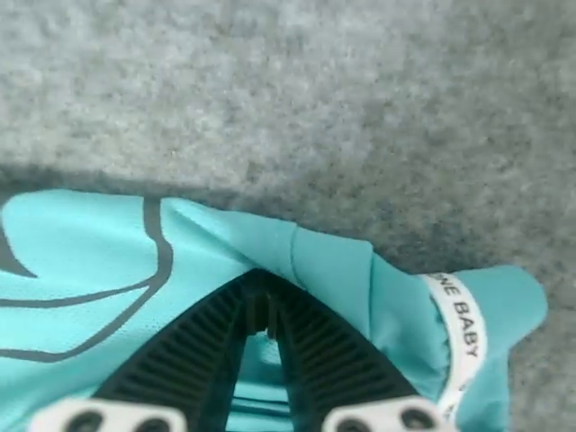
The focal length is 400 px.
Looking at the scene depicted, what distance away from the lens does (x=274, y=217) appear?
11.2 centimetres

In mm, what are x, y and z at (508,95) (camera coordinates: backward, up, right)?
(-101, 30, 53)

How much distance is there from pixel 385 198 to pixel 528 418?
95 millimetres

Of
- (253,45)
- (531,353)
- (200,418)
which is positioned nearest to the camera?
(200,418)

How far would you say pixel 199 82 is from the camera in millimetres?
101

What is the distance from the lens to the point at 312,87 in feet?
0.332

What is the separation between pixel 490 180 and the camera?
10.9 centimetres

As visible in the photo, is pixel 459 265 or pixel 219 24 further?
pixel 459 265

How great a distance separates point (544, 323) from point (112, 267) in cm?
12.9

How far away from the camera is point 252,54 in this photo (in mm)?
99

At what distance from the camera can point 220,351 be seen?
93 mm

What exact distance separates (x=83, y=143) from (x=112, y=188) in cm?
1.3

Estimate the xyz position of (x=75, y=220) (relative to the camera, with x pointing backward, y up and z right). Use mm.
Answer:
(-111, -1, -60)

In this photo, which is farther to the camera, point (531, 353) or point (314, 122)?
point (531, 353)

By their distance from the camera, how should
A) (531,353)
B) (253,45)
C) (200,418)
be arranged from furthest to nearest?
(531,353)
(253,45)
(200,418)

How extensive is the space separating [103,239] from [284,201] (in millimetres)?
51

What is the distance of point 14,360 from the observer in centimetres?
12.5

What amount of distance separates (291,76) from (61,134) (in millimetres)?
61

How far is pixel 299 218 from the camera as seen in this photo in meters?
0.112

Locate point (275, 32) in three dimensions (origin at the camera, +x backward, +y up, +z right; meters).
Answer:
(-0.097, 0.044, -0.005)

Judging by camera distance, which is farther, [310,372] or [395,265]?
[395,265]

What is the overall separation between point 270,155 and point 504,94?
0.060 m

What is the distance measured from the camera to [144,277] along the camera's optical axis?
0.118 m
